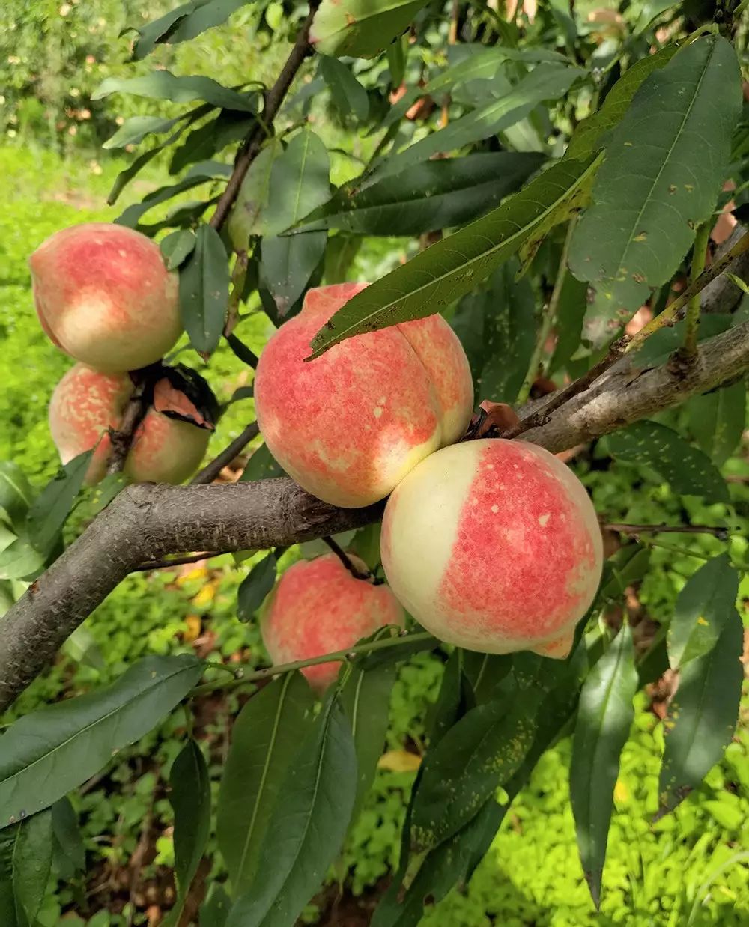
gripper opening for the leaf with holes near (658,180) ... 32 mm
the peach near (361,401) real width ... 74 mm
Euclidean distance the leaf with holes near (658,180) to the peach near (361,401) ... 122 mm
